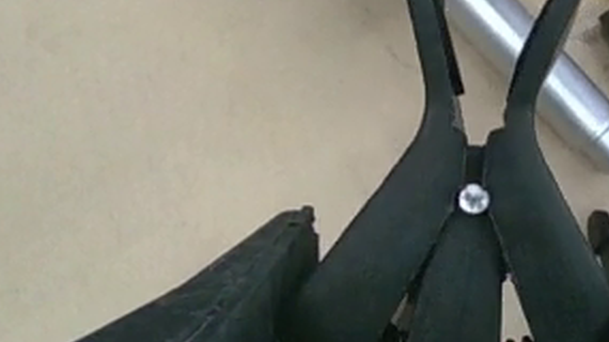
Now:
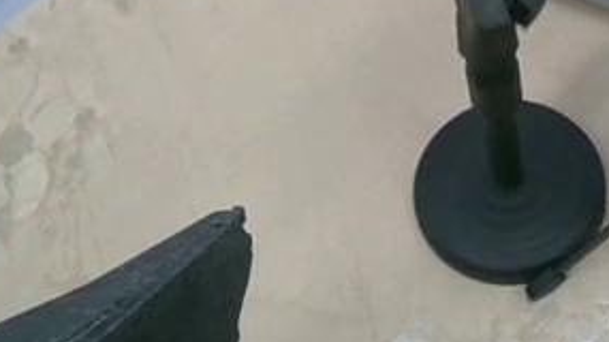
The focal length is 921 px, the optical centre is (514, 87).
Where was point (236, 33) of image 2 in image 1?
[3, 109]
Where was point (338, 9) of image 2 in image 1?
[167, 106]
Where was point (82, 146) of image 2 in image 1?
out of view
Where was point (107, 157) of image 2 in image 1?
out of view
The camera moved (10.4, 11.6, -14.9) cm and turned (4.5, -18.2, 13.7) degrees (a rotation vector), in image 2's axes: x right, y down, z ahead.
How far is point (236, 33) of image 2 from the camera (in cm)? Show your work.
Match in image 1: (3, 109)
Lens distortion: small
Without the rotation = (3, 109) rotated by (-4.5, 18.2, -13.7) degrees = (358, 251)
Shift in y = 251 - 33 = 218 px
Pixels from centre = 251 - 87 = 164 px
Depth = (focal length · move down - pixels from centre · move ahead) / shift = (921 · 11.6 - 164 · (-14.9)) / 218 = (10683.6 - (-2443.6)) / 218 = 13127.2 / 218 = 60.2 cm
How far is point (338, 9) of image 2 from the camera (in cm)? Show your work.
Match in image 1: (167, 106)
Lens distortion: small
Without the rotation = (167, 106) rotated by (-4.5, 18.2, -13.7) degrees = (493, 219)
Shift in y = 219 - 9 = 210 px
Pixels from centre = 219 - 87 = 132 px
Depth = (focal length · move down - pixels from centre · move ahead) / shift = (921 · 11.6 - 132 · (-14.9)) / 210 = (10683.6 - (-1966.8)) / 210 = 12650.4 / 210 = 60.2 cm
